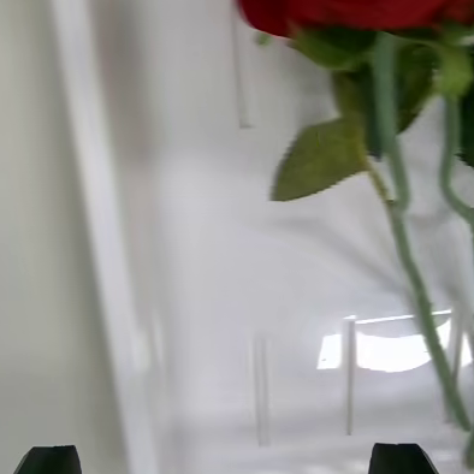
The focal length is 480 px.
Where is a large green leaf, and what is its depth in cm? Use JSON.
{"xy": [317, 158], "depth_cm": 22.2}
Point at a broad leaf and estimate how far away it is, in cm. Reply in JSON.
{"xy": [337, 48], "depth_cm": 18.0}
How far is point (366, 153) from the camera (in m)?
0.216
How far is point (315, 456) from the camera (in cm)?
27.9
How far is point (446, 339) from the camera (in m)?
0.263
